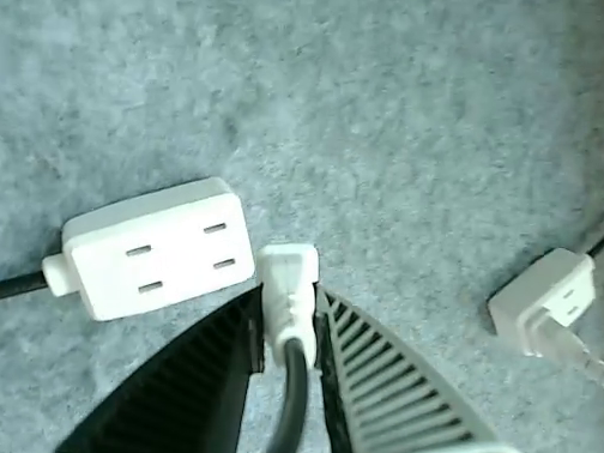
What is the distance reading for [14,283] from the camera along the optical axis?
153mm

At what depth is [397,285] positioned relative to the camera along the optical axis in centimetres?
22.8

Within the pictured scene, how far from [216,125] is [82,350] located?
3.28 inches

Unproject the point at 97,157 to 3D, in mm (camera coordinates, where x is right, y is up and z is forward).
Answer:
(-58, 20, 155)

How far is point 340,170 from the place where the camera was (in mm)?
196

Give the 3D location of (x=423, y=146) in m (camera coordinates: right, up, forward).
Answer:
(0.047, 0.031, 0.210)

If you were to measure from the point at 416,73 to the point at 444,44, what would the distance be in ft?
0.050

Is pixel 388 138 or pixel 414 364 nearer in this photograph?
pixel 414 364

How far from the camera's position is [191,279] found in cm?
15.9

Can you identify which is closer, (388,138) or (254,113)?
(254,113)

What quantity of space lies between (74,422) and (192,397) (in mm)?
111

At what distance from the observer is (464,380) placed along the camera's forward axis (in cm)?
27.2

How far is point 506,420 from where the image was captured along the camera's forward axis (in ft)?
0.991

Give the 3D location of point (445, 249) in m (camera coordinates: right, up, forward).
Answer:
(0.062, -0.010, 0.234)

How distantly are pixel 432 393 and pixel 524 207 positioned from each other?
0.180 m

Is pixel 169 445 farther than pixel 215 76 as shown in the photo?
No

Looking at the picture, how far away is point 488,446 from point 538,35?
18.9 cm

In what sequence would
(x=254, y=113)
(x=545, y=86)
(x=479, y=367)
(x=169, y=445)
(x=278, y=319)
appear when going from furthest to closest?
(x=479, y=367) > (x=545, y=86) > (x=254, y=113) > (x=278, y=319) > (x=169, y=445)

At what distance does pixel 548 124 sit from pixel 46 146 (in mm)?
200

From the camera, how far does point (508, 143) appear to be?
0.757 feet

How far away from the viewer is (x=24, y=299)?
6.28 inches

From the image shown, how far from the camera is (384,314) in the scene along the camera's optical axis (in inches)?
9.07

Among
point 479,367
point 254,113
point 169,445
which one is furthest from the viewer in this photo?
point 479,367
